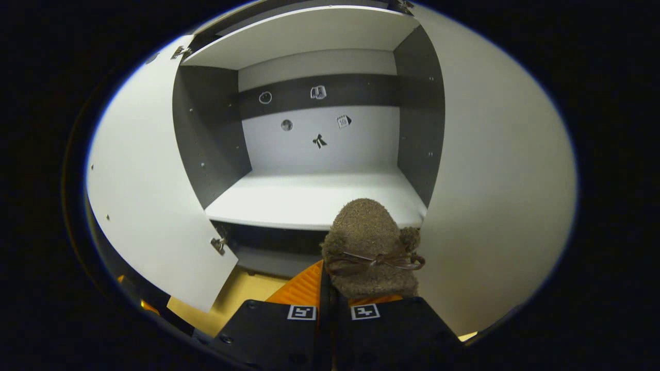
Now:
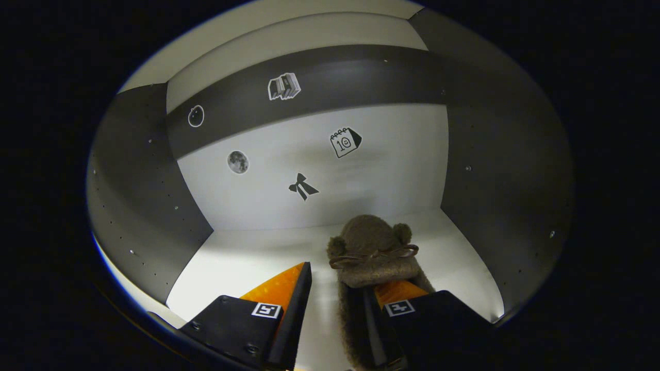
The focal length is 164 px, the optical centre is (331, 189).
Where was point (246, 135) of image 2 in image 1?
[294, 112]
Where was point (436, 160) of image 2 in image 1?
[392, 135]
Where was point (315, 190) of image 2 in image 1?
[326, 144]
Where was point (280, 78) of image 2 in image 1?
[317, 88]
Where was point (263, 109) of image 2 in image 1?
[305, 101]
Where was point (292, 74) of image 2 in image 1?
[323, 86]
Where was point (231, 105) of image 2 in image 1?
[289, 96]
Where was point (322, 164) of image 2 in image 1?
[331, 130]
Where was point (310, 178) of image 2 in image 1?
[324, 137]
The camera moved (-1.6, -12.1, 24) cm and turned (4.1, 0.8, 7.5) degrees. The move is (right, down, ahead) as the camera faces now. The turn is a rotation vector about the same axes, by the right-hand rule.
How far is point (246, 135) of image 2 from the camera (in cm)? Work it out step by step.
Same point in image 1: (294, 112)
Lens distortion: too large to triangulate
Estimated depth ≈ 21.4 cm
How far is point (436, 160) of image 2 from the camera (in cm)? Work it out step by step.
Same point in image 1: (392, 135)
Lens distortion: too large to triangulate
Estimated depth ≈ 22.6 cm
